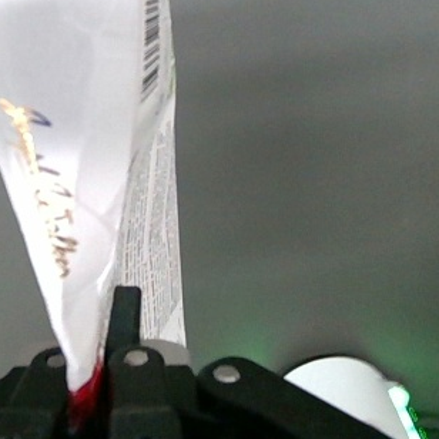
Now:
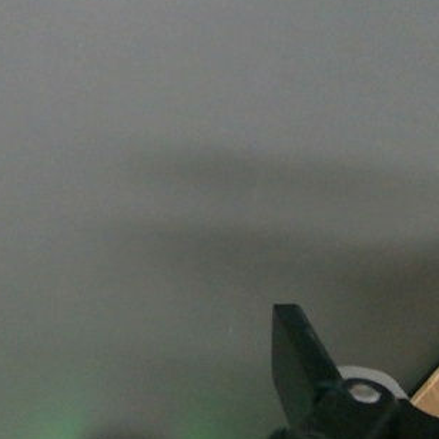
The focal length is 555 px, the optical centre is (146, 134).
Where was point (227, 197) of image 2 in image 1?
[380, 88]
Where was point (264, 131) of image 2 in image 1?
[408, 10]
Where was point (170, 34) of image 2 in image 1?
out of view
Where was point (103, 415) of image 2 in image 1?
[291, 332]
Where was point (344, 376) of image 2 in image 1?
on the gripper
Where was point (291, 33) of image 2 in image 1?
out of view
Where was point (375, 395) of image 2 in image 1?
on the gripper
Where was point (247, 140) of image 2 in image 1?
[392, 24]
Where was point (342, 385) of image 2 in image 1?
on the gripper
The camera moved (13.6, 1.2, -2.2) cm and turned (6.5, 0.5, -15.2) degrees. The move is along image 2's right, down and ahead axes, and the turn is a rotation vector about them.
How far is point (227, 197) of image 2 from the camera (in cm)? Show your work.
Same point in image 1: (380, 88)
Lens distortion: small
Corrected for the turn = (380, 88) rotated by (-6.5, -0.5, 15.2) degrees = (371, 213)
Disparity in x = 371 - 227 = 144 px
Pixels from centre = 371 - 146 = 225 px
Depth = (focal length * move right - pixels from centre * move ahead) / disparity = (555 * 13.6 - 225 * (-2.2)) / 144 = (7548 - (-495)) / 144 = 8043 / 144 = 55.9 cm
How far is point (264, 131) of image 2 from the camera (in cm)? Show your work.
Same point in image 1: (408, 10)
Lens distortion: small
Corrected for the turn = (408, 10) rotated by (-6.5, -0.5, 15.2) degrees = (414, 145)
Disparity in x = 414 - 264 = 150 px
Pixels from centre = 414 - 146 = 268 px
Depth = (focal length * move right - pixels from centre * move ahead) / disparity = (555 * 13.6 - 268 * (-2.2)) / 150 = (7548 - (-589.6)) / 150 = 8137.6 / 150 = 54.3 cm
